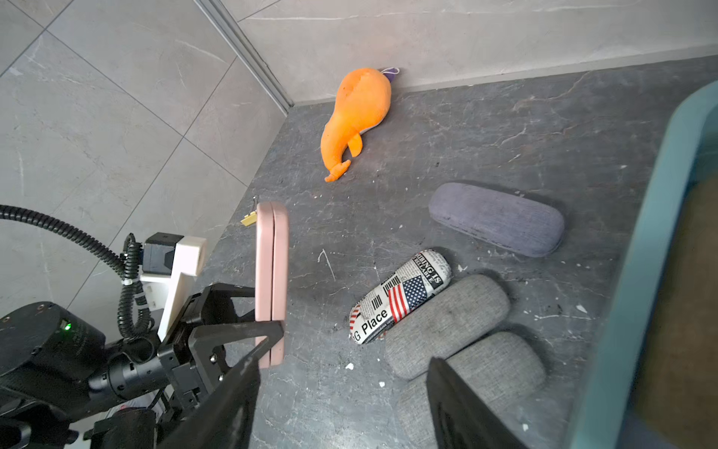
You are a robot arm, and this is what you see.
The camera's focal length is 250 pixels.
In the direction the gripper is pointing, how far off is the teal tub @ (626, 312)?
40 mm.
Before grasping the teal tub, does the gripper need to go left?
No.
